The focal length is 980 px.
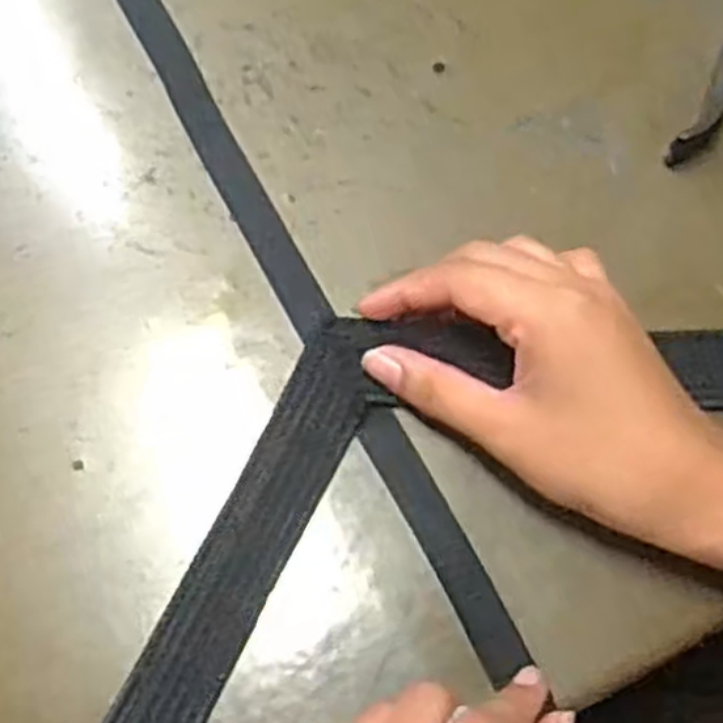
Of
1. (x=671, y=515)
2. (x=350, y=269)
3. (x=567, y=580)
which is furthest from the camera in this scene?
(x=350, y=269)

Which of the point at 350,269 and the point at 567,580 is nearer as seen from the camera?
the point at 567,580

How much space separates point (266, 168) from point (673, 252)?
166 mm

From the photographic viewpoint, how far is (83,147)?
1.305 ft

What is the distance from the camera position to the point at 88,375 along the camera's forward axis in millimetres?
370

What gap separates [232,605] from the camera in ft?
1.14

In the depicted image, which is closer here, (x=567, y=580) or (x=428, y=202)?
(x=567, y=580)

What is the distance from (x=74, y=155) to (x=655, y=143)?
239mm

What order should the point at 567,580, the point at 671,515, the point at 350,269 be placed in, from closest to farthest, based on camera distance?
the point at 671,515
the point at 567,580
the point at 350,269

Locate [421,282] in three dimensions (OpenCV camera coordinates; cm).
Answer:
(2.0, -2.8, 34.5)

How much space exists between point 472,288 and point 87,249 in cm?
15.8

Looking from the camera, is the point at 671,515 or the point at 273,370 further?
the point at 273,370

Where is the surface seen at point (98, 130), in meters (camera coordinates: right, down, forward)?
(-0.110, -0.096, 0.400)

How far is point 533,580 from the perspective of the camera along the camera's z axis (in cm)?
35.1

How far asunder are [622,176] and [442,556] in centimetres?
17.3

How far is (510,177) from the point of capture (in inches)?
15.78

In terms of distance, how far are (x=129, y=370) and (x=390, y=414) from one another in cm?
10.2

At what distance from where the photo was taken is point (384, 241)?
39.1 centimetres

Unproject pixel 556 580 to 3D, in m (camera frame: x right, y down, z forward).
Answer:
(0.068, 0.078, 0.350)

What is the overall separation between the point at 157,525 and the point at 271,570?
46 mm

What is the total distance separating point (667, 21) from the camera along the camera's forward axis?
16.75 inches

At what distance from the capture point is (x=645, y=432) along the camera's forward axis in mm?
310

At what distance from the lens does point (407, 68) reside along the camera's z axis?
41.2cm
